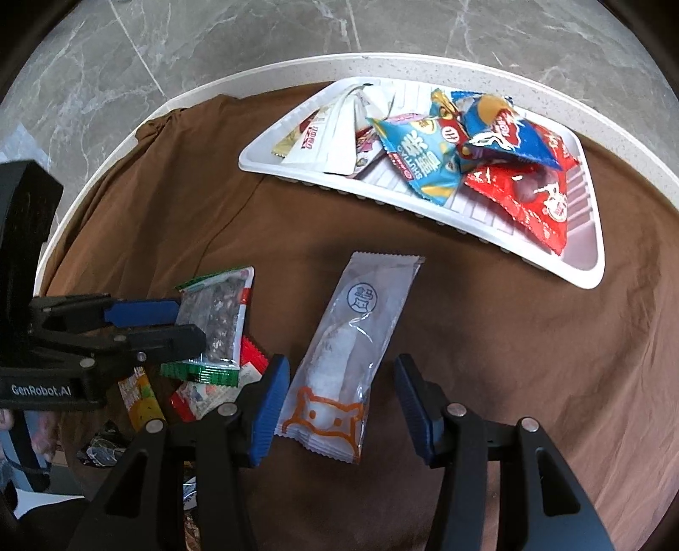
A card covers exactly one half of the image, right or left. Which half must it be if the part of the brown cloth at <512, 341> is showing?
(a) left (b) right
-> (a) left
To tow the brown cloth at <512, 341> further from the centre of the photo, which side of it should the rope be tied to, left or right?
(a) left (b) right
-> (b) right
Which half, bottom or top, does the white tray at <498, 222> occupy after the frame is given a three-quarter turn clockwise?
(a) bottom (b) top
-> (b) top
Is a leftward sweep from the image centre the one that risks meeting the white tray at <498, 222>?
(a) yes (b) no
-> (b) no
